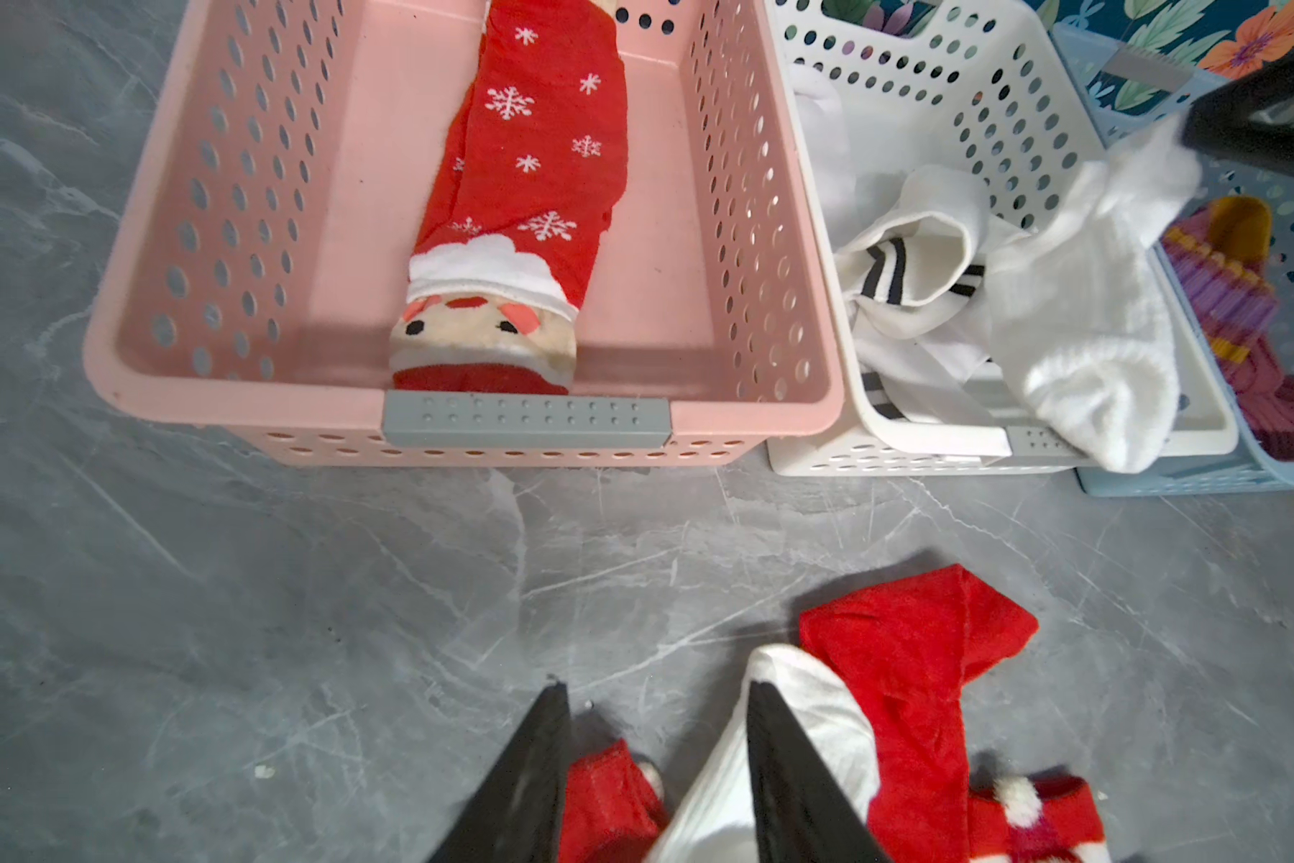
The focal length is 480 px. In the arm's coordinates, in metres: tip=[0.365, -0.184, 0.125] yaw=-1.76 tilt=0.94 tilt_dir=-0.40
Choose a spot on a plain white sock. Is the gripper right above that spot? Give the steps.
Plain white sock: pixel (1083, 313)
Spot straight below the gripper: (592, 691)
Gap right in the image ≈ 0.179 m
Gap up in the image ≈ 0.130 m
Image right, in the arm's axes = (cos(yaw), sin(yaw)) = (cos(-1.76), sin(-1.76)) = (-0.188, -0.982)
Image up, in the arm's axes = (-sin(yaw), cos(yaw)) = (0.982, -0.188)
Move = gap right × image right + gap up × image up = 0.179 × (-0.188, -0.982) + 0.130 × (0.982, -0.188) = (0.094, -0.200) m
New position = tip + move = (0.365, -0.184) + (0.094, -0.200) = (0.459, -0.384) m
Length of the move = √(0.094² + (-0.200)²) = 0.221 m
Lined up (within 0.02 m)? 0.221 ≥ 0.02, so no
